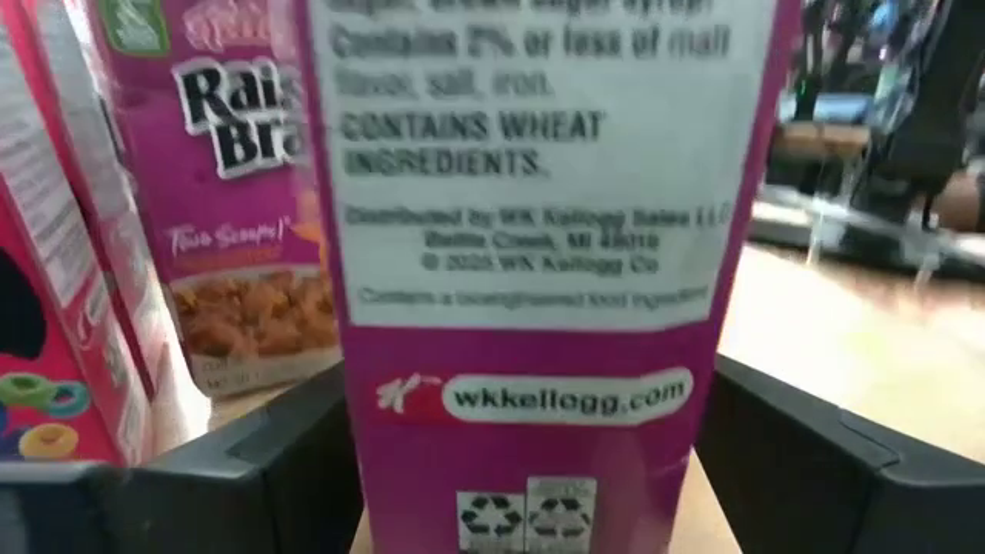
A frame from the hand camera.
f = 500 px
Query: So in this frame, is the Raisin Bran box at (203,93) off to the left or the right of the gripper?
Result: Left.
Query: Which horizontal direction does the pink box at (542,131) take toward the Raisin Bran box at (203,93) in this image, right or left?
Result: Left.
Query: hey, quick one: if someone slid the pink box at (542,131) over to the Raisin Bran box at (203,93), would it be getting closer to the camera or farther from it?
Result: Farther.
Query: If the goal is to widen the gap to the pink box at (542,131), should the gripper travel up or down in the image?
Result: Down.
